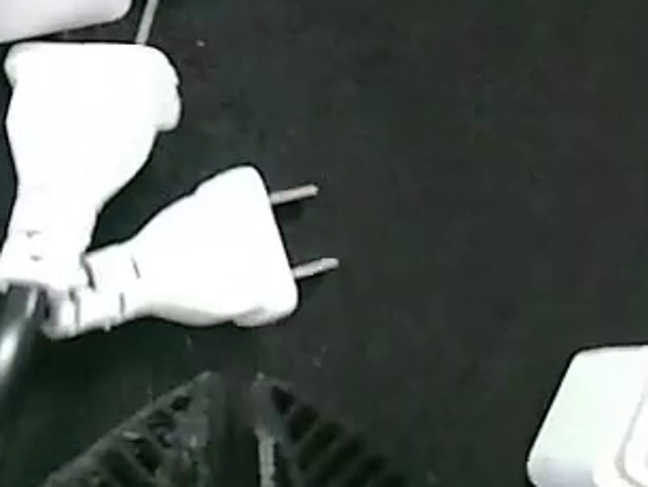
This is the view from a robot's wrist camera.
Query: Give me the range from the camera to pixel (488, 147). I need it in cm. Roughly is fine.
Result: 18 cm
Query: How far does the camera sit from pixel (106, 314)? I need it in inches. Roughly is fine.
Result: 5 in
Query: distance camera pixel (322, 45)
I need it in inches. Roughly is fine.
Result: 7 in
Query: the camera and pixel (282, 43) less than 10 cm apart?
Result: Nope
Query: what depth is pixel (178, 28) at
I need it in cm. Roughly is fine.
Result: 16 cm
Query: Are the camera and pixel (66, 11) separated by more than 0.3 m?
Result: Nope
